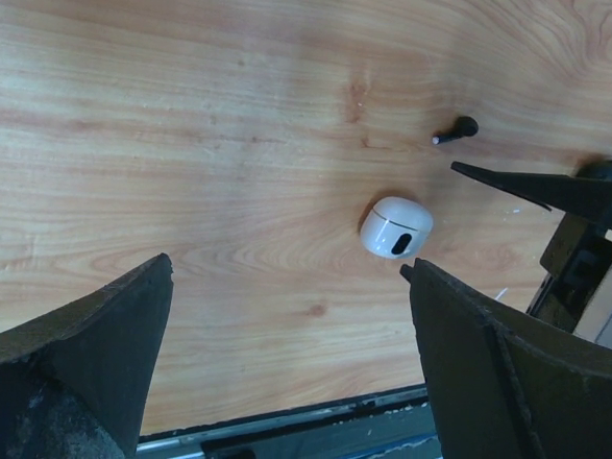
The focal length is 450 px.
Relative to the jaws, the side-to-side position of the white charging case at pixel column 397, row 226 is 73 millimetres right.
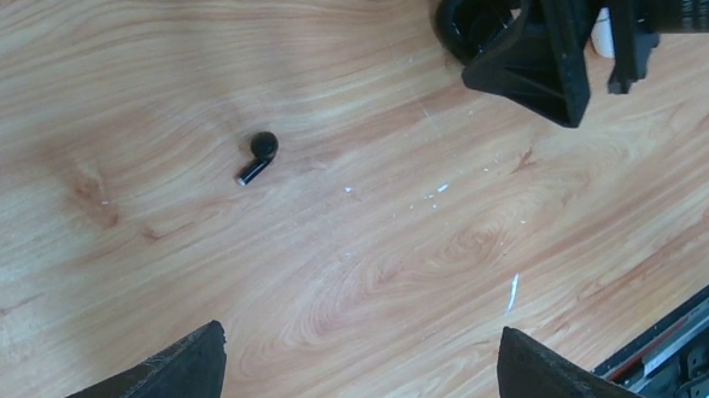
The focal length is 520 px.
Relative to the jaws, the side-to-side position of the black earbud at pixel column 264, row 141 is 53 millimetres left.
